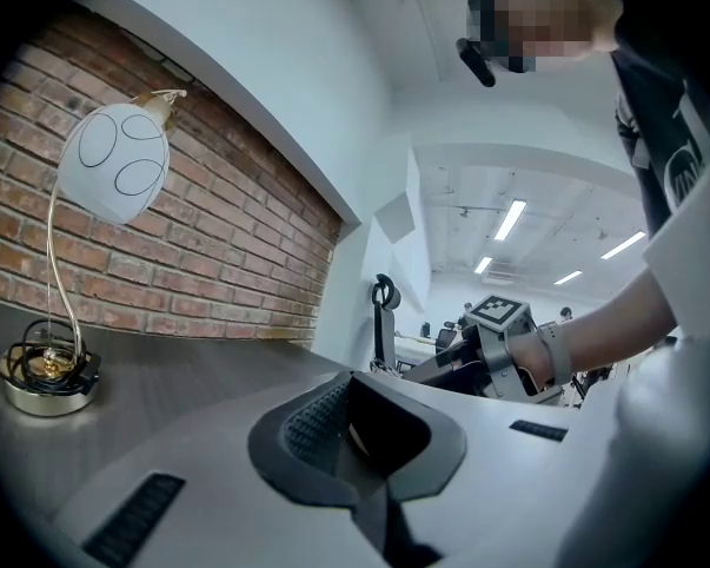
Query: Determine whether the point at (226,292) or the point at (457,261) is closer to the camera.
(A) the point at (226,292)
(B) the point at (457,261)
Result: A
Query: Between the point at (208,253) and the point at (322,165), what's closest to the camera?
(A) the point at (322,165)
(B) the point at (208,253)
Result: B
Query: Depth to the point at (290,192), please.
(A) 392 mm
(B) 234 mm
(C) 657 mm
Result: C
Query: In this picture, how far from the camera is the point at (471,225)?
(A) 5454 mm
(B) 1101 mm
(C) 1877 mm
(D) 3199 mm
Result: D
